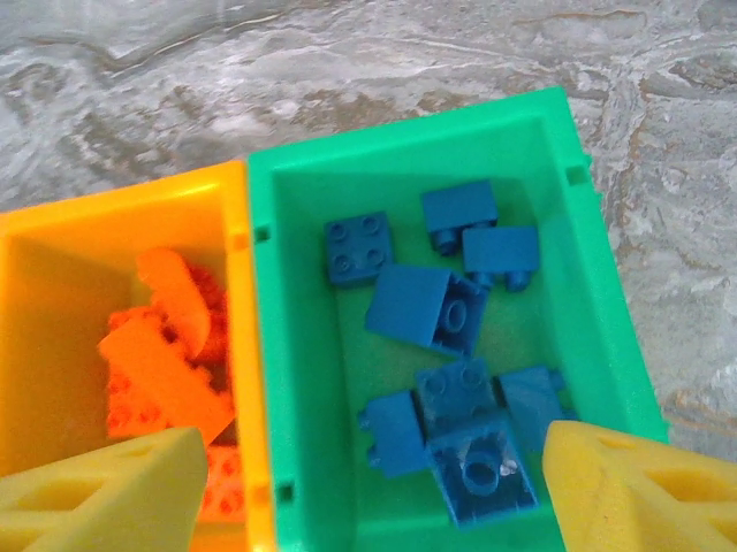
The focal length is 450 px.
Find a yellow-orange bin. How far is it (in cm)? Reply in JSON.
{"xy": [67, 252], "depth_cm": 20.6}
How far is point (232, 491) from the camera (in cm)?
20.2
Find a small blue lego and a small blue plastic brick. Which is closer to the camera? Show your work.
Small blue lego: pixel (359, 240), depth: about 21.3 cm
Small blue plastic brick: pixel (428, 307), depth: about 18.0 cm
Depths: 18.0 < 21.3
Closer to the camera: small blue plastic brick
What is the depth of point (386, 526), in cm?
20.4
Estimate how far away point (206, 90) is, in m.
0.284
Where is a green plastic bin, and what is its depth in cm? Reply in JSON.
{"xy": [569, 324], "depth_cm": 16.6}
